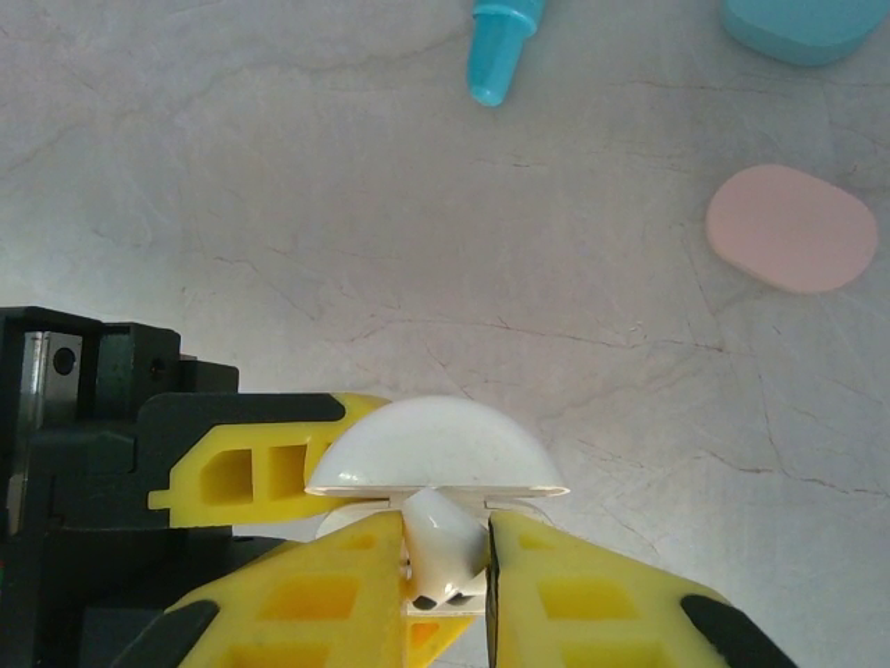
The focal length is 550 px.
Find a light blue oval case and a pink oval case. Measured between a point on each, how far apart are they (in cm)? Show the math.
Light blue oval case: pixel (800, 28), depth ≈ 20.6 cm
Pink oval case: pixel (790, 227), depth ≈ 20.8 cm
Gap in the image plane ≈ 7.5 cm
Depth gap = 20.8 − 20.6 = 0.2 cm
Total distance = √(gap in the image plane² + depth gap²) = √(7.5² + 0.2²) = 7.5 cm
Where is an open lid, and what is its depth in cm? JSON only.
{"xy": [434, 448], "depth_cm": 9.4}
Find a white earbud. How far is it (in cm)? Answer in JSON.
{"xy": [447, 544], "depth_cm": 8.5}
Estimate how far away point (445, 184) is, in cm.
28.4
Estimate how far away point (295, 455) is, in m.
0.112
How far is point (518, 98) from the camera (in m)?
0.269
